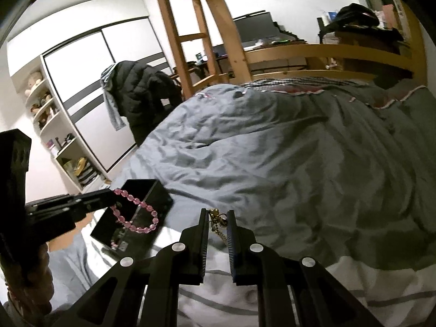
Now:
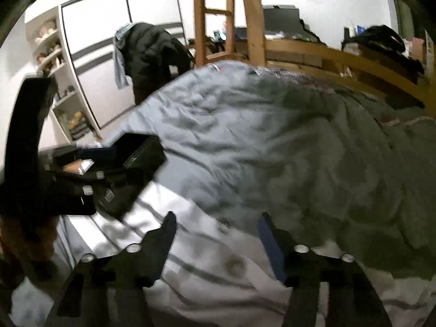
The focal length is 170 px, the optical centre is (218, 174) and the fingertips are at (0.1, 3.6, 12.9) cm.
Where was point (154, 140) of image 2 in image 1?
[155, 184]
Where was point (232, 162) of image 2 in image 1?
[235, 194]
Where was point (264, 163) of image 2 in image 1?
[267, 187]
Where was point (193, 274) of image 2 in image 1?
[214, 309]
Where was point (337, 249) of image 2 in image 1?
[349, 262]
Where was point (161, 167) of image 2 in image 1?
[169, 210]
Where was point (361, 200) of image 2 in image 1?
[370, 200]
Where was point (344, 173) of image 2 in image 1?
[348, 176]
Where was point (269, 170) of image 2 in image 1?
[273, 194]
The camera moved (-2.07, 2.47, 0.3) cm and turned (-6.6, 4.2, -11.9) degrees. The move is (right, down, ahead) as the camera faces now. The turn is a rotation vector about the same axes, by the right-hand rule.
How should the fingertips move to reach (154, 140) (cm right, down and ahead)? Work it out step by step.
Same point in image 1: (155, 184)
Lens distortion: too large to triangulate
Estimated depth ≈ 31.3 cm
Right of the camera ≈ -12.7 cm
Down from the camera ≈ -6.7 cm
From the fingertips = (right, down, depth) - fingertips = (-12.7, -6.7, 31.3) - (0.1, 3.6, 12.9) = (-12.8, -10.3, 18.4) cm
Is that point where the fingertips would close? no
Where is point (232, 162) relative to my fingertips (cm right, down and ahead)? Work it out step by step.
Same point in image 1: (235, 194)
Lens distortion: small
Without the rotation = (235, 194) rotated by (6.6, -4.2, 11.9) degrees = (220, 176)
Disparity in y = 176 - 162 = 14 px
Pixels from centre = 176 - 174 = 2 px
Depth = (focal length × move down - pixels from centre × move ahead) / disparity = (170 × 2.47 - 2 × 0.3) / 14 = (419.9 - 0.6) / 14 = 419.3 / 14 = 29.9 cm
Right of the camera = (x - centre x) × depth / focal length = (232 - 218) × 29.9 / 170 = 2.5 cm
Down from the camera = (y - centre y) × depth / focal length = (162 - 174) × 29.9 / 170 = -2.1 cm
From the fingertips = (right, down, depth) - fingertips = (2.5, -2.1, 29.9) - (0.1, 3.6, 12.9) = (2.4, -5.7, 17.0) cm
Is that point where the fingertips would close? no
